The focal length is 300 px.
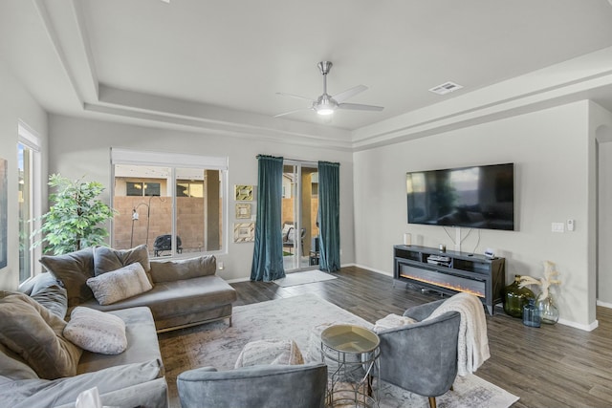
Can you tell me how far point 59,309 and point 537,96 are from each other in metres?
5.24

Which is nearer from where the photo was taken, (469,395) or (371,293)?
(469,395)

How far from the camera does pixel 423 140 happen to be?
17.6 feet

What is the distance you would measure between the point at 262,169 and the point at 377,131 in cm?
226

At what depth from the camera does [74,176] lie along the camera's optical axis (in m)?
4.28

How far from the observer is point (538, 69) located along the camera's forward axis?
3.40 metres

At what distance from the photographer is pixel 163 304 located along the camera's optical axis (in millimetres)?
3129

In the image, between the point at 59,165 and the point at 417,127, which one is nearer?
the point at 59,165

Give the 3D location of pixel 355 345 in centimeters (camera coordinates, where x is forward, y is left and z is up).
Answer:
(201, -33, -94)

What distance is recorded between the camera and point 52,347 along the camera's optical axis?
167 centimetres

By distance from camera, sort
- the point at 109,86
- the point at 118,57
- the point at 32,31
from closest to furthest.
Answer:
the point at 32,31 < the point at 118,57 < the point at 109,86

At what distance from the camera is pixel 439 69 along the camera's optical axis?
3.44 metres

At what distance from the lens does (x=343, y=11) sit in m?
2.42

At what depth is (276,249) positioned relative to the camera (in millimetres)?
5762

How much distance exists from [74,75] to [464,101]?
468cm

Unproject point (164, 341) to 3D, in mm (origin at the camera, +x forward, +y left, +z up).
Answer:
(3166, 1474, -1439)

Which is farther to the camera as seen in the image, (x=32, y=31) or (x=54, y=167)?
(x=54, y=167)

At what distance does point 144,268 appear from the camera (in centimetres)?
363

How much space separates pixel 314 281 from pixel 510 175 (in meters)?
3.47

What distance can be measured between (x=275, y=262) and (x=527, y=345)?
3880mm

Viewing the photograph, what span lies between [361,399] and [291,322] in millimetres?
1617

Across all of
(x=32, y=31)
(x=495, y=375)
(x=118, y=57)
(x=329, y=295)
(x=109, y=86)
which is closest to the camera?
(x=32, y=31)

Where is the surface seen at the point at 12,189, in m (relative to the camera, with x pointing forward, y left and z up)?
(2.88, 2.79, 0.14)
